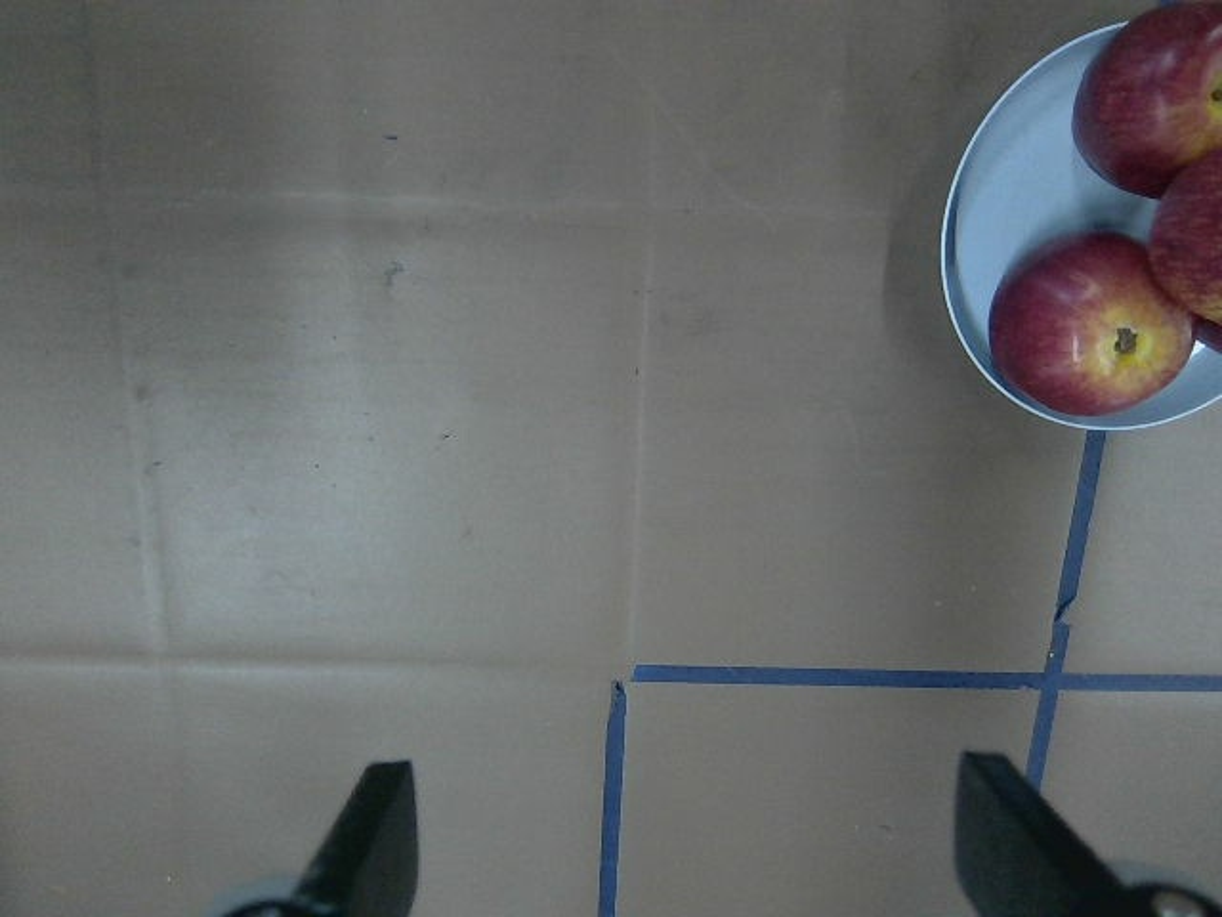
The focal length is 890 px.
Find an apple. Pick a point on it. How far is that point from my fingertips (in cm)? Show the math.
Where the fingertips would meet: pixel (680, 780), depth ≈ 16.0 cm
Apple: pixel (1089, 335), depth ≈ 36.5 cm
Ahead = object depth − fingertip depth = 36.5 − 16.0 = 20.5 cm
Right of the fingertips ≈ 18.4 cm
Down from the fingertips ≈ -11.0 cm
Distance = √(ahead² + right² + down²) = √(20.5² + 18.4² + (-11.0)²) = 29.7 cm
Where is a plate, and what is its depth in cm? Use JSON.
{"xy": [1024, 190], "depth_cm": 41.1}
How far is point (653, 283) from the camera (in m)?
0.422
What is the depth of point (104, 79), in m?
0.394
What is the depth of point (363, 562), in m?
0.455
